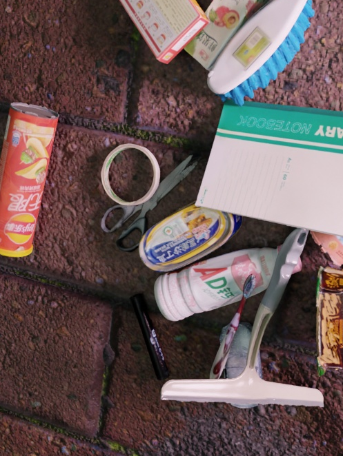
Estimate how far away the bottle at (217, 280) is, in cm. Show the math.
Edge pixels: (155, 302), (274, 264)
Physical span parallel to the image plane ≈ 16.8 cm
Apparent span = √((274 - 155)² + (302 - 264)²) = 125 px
Focal length ≈ 630 px
Distance from the camera = focal length × physical span / apparent span = 630 × 16.8 / 125 = 84.7 cm
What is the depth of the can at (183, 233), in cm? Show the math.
Edge pixels: (143, 263), (239, 216)
Physical span parallel to the image plane ≈ 14.5 cm
Apparent span = √((239 - 143)² + (263 - 216)²) = 107 px
Distance from the camera = focal length × physical span / apparent span = 630 × 14.5 / 107 = 85.4 cm
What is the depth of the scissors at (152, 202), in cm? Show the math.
Edge pixels: (191, 154), (122, 250)
Physical span parallel to the image plane ≈ 16.7 cm
Apparent span = √((191 - 122)² + (250 - 154)²) = 118 px
Distance from the camera = focal length × physical span / apparent span = 630 × 16.7 / 118 = 89.2 cm
